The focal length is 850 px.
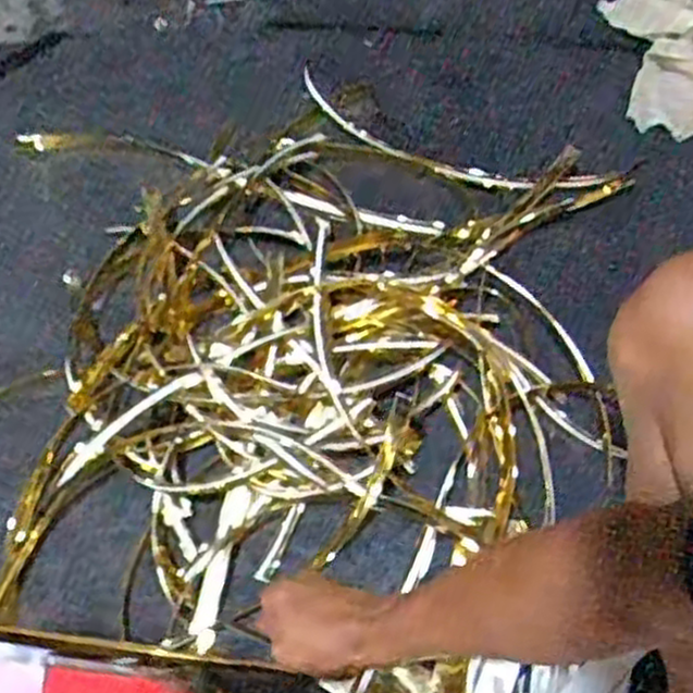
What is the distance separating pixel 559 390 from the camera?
29.23 inches

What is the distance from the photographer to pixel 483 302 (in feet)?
2.634

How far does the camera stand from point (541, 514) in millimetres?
762

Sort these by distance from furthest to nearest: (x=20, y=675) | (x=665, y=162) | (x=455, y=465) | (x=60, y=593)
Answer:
(x=665, y=162) > (x=455, y=465) > (x=60, y=593) > (x=20, y=675)

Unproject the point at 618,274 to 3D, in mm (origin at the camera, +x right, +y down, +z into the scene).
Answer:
(287, -75, 876)

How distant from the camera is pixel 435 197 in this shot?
0.859 metres

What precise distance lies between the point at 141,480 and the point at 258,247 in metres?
0.257

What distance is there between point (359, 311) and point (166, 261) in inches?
7.48

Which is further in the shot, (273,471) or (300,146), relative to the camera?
(300,146)

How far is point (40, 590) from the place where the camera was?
2.289 ft

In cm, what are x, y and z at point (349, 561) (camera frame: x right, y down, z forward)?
(0.3, 18.5, 71.7)

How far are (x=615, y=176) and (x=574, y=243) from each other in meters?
0.076

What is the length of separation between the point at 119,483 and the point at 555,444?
386mm

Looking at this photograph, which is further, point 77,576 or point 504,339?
point 504,339

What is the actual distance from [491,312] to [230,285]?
0.249 meters

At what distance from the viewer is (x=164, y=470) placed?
0.751 m

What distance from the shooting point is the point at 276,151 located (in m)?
0.880

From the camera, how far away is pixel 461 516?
2.414 ft

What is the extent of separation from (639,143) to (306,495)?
0.503 metres

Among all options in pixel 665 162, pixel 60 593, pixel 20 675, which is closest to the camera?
pixel 20 675

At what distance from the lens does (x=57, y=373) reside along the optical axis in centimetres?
80.8

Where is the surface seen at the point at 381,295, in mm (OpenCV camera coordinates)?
(33, -46, 785)

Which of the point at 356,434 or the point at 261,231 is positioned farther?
the point at 261,231
